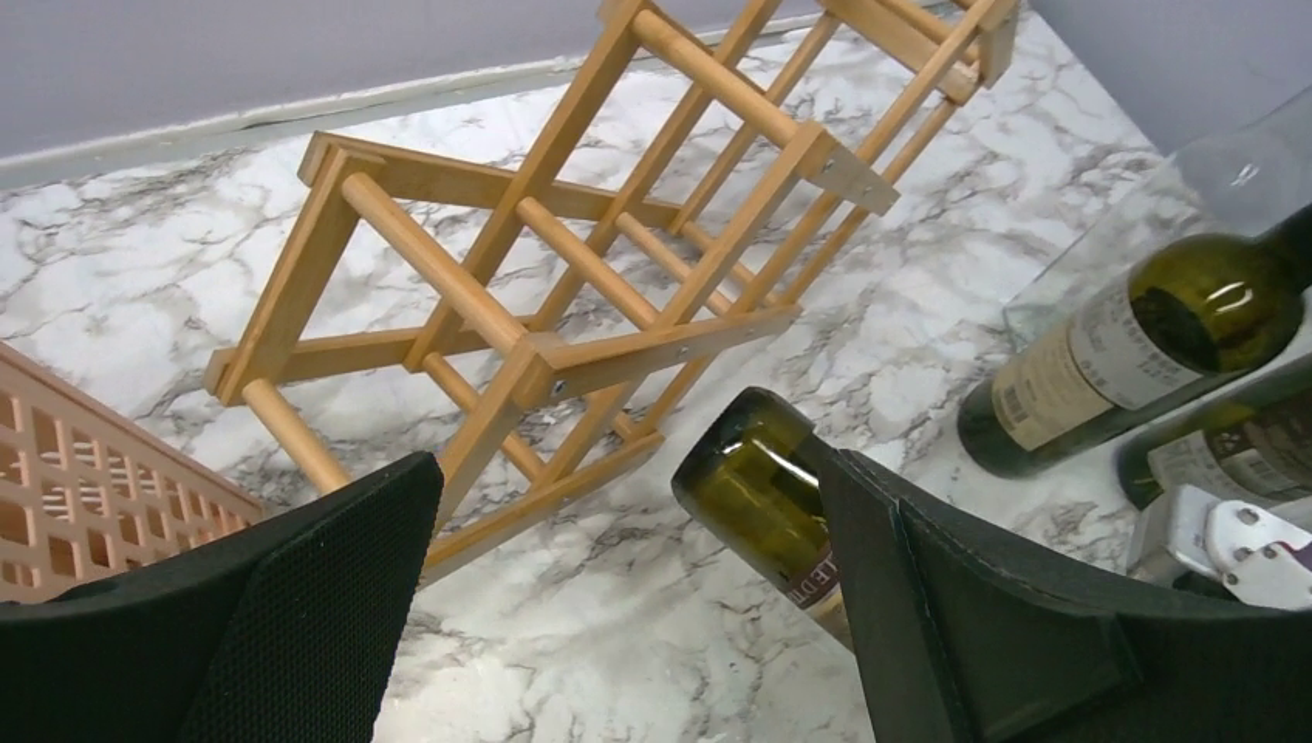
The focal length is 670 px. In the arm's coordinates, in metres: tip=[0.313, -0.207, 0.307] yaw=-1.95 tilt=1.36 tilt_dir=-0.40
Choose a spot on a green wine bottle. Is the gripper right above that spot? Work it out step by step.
Green wine bottle: at (1232, 448)
Spot straight below the gripper: (588, 634)
Error right in the image ≈ 0.377 m
Error up in the image ≈ 0.096 m
Image right, in the arm's axes = (cos(yaw), sin(yaw)) = (cos(-1.95), sin(-1.95)) = (-0.370, -0.929)
Image up, in the arm's axes = (-sin(yaw), cos(yaw)) = (0.929, -0.370)
Move = error right * image right + error up * image up = 0.377 * (-0.370, -0.929) + 0.096 * (0.929, -0.370) = (-0.050, -0.386) m
New position = tip + move = (0.313, -0.207) + (-0.050, -0.386) = (0.263, -0.593) m
Distance to move = sqrt((-0.050)^2 + (-0.386)^2) = 0.389 m
Lined up (within 0.02 m)? 0.389 >= 0.02, so no
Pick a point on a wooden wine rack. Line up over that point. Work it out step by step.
Wooden wine rack: at (358, 174)
Spot straight below the gripper: (588, 634)
Error right in the image ≈ -0.099 m
Error up in the image ≈ 0.130 m
Image right, in the arm's axes = (cos(yaw), sin(yaw)) = (cos(-1.95), sin(-1.95)) = (-0.370, -0.929)
Image up, in the arm's axes = (-sin(yaw), cos(yaw)) = (0.929, -0.370)
Move = error right * image right + error up * image up = -0.099 * (-0.370, -0.929) + 0.130 * (0.929, -0.370) = (0.157, 0.044) m
New position = tip + move = (0.313, -0.207) + (0.157, 0.044) = (0.470, -0.163) m
Distance to move = sqrt(0.157^2 + 0.044^2) = 0.163 m
Lined up before the move (within 0.02 m)? 0.163 >= 0.02, so no
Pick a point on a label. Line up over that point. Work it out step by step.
Label: at (1136, 375)
Spot straight below the gripper: (588, 634)
Error right in the image ≈ 0.270 m
Error up in the image ≈ 0.108 m
Image right, in the arm's axes = (cos(yaw), sin(yaw)) = (cos(-1.95), sin(-1.95)) = (-0.370, -0.929)
Image up, in the arm's axes = (-sin(yaw), cos(yaw)) = (0.929, -0.370)
Move = error right * image right + error up * image up = 0.270 * (-0.370, -0.929) + 0.108 * (0.929, -0.370) = (0.000, -0.291) m
New position = tip + move = (0.313, -0.207) + (0.000, -0.291) = (0.313, -0.498) m
Distance to move = sqrt(0.000^2 + (-0.291)^2) = 0.291 m
Lined up before the move (within 0.02 m)? 0.291 >= 0.02, so no
